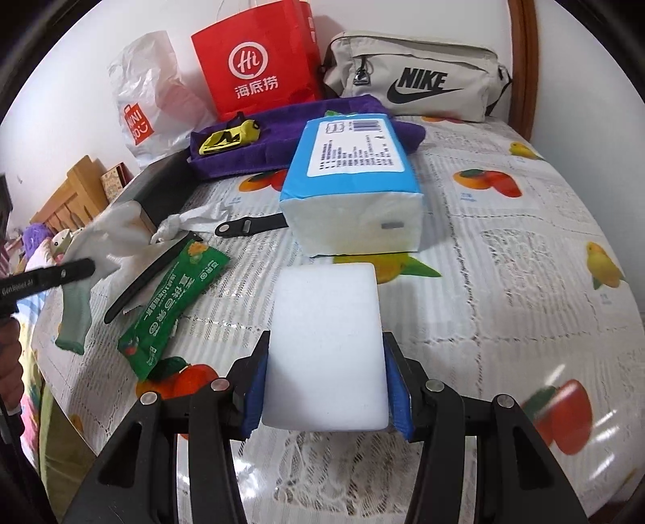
[request] From the camera, how far is the knotted white cloth at <182, 223>, in millimetres? Roughly is fine.
[reply] 237 mm
[request] If I'm looking through this camera, how far away is the white foam sponge block at <326, 346>, in millimetres? Roughly is fine.
[reply] 102 mm
[request] How far off is the blue tissue pack at <350, 181> from whoever took this picture, in millimetres? Roughly is fine.
[reply] 143 mm
[request] I want to know how far the surface at <307, 258> is from the camera. Give it in millimetres. Roughly is fine.
[reply] 187 mm
[request] the depth at the Miniso plastic bag at <149, 101>, in millimetres? Roughly is fine.
[reply] 315 mm
[request] is the Nike pouch at <415, 77> nearer to camera compared to the green snack packet at <173, 298>
[reply] Nope
